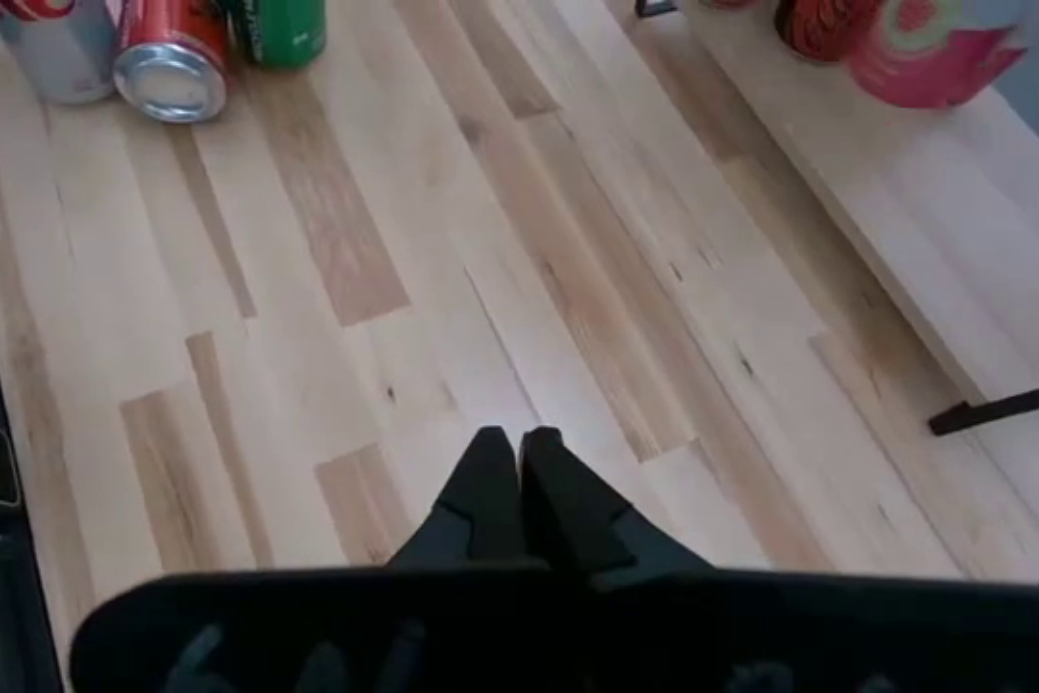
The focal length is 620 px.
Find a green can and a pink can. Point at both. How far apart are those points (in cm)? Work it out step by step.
Green can: at (281, 41), depth ~ 42.5 cm
Pink can: at (939, 47), depth ~ 40.0 cm
Difference across the image ~ 43.5 cm
Depth difference = 42.5 - 40.0 = 2.5 cm
Distance = sqrt(difference across the image**2 + depth difference**2) = sqrt(43.5**2 + 2.5**2) = 43.6 cm
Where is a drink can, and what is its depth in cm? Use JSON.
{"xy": [824, 27], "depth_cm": 43.4}
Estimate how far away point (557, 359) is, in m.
0.39
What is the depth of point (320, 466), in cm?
34.7
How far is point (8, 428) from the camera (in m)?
0.34
